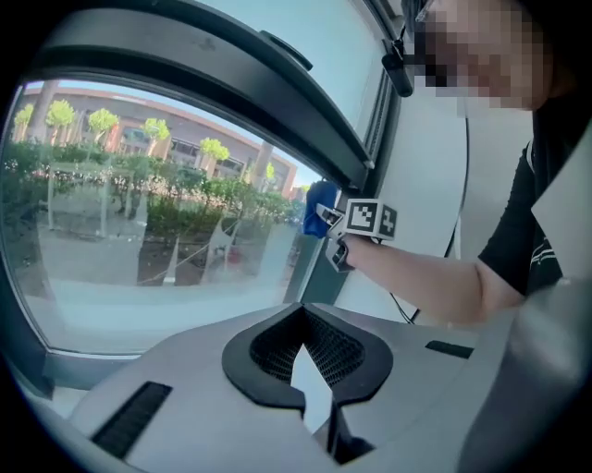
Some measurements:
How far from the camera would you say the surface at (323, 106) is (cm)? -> About 20.9 cm
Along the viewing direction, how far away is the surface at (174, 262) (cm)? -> About 25.0 cm
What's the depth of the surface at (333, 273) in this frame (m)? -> About 0.487 m
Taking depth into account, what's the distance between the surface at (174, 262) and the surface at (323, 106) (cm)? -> About 45.0 cm
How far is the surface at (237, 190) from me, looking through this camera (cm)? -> About 29.6 cm
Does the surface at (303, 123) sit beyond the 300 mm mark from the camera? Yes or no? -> No
